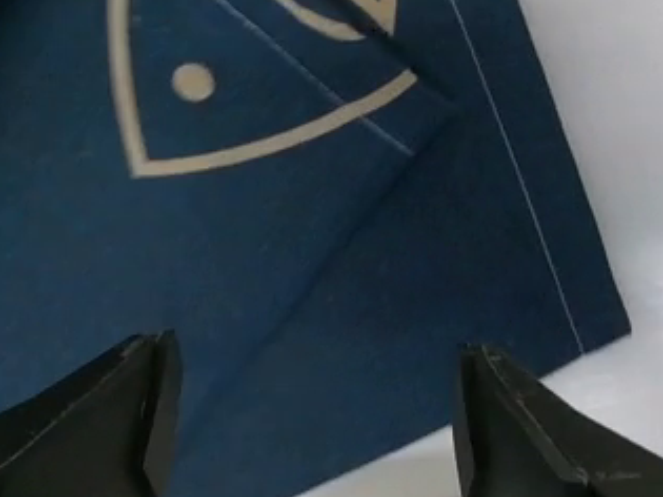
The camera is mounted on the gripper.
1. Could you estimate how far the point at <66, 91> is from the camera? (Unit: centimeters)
Looks like 23.9 cm.
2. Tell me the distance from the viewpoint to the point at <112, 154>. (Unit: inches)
Depth: 9.6 in.
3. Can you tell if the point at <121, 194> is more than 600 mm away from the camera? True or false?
False.
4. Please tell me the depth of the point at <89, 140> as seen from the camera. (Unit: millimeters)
The depth is 243 mm.
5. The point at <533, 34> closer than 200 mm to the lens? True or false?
False.
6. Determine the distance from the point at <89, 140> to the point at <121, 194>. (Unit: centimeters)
Estimated: 1.8 cm.
